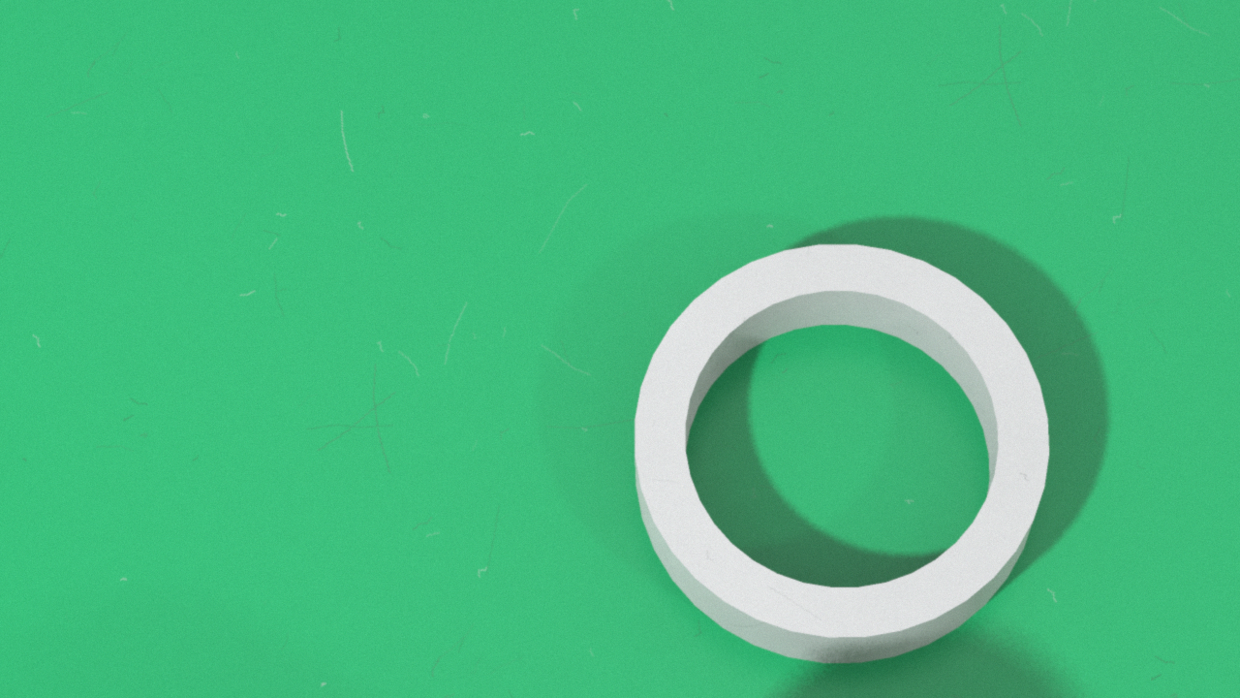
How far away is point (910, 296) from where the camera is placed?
0.831m

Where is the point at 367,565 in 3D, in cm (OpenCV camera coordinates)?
(-6.2, 5.4, 83.5)

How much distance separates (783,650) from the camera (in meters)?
0.822

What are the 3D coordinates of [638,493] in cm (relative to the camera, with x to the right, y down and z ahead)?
(0.5, 3.6, 83.3)

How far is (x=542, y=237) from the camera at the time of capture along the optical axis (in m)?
0.864

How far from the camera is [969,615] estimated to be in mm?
824

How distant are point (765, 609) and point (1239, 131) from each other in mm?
184

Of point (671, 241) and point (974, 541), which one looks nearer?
point (974, 541)

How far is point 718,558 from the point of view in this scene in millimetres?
809

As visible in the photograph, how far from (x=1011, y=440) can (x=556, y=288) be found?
12.4 centimetres

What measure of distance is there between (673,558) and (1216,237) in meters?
0.167

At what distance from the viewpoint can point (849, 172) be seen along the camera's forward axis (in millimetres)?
869

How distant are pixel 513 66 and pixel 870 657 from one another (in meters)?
0.183

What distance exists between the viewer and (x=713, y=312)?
0.831 meters

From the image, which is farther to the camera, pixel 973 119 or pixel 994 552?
pixel 973 119

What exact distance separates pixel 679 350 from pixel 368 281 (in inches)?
3.43

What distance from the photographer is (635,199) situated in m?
0.867

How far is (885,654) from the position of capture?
82.2 centimetres

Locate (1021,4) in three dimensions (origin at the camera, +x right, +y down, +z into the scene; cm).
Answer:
(10.5, -9.0, 88.5)

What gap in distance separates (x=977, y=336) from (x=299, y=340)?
6.74 inches
